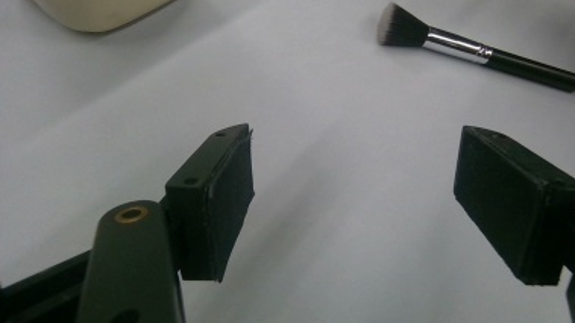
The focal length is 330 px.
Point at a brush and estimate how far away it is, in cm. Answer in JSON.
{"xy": [402, 31], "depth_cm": 21.0}
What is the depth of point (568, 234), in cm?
7.0
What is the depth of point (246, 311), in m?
0.13
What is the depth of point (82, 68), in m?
0.17
